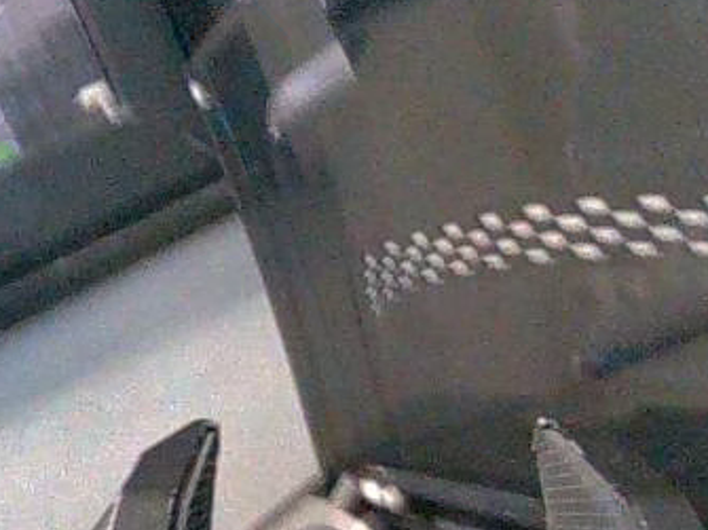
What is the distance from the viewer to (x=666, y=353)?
0.309 metres

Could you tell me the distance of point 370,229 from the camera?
1.302 feet

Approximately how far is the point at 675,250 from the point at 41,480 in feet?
1.560

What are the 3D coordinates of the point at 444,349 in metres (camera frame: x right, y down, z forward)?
(0.042, 0.040, 0.401)

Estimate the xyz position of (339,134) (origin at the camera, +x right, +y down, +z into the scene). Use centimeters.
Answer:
(-0.7, -5.6, 37.7)

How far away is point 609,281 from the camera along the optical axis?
0.312 metres

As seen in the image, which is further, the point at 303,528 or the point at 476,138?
the point at 303,528

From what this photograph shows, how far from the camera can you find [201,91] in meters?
0.437

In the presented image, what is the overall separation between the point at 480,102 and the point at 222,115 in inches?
6.56

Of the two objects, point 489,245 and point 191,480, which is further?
point 489,245

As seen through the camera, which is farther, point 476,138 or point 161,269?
point 161,269

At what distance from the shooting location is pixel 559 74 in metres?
0.282

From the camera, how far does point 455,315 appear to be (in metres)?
0.383

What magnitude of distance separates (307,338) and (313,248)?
6.5 cm

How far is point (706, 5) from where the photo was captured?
0.240 m

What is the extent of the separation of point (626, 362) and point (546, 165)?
0.265ft

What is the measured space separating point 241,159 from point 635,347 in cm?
22.0

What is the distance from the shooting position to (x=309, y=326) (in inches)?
18.62

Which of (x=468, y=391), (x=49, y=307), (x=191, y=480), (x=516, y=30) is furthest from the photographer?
(x=49, y=307)

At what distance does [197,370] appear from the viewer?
2.149 feet

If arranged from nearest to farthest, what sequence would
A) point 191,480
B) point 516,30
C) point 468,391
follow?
point 191,480 → point 516,30 → point 468,391

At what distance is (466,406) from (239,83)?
186 mm

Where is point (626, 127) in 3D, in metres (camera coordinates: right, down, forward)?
(0.084, -0.042, 0.276)
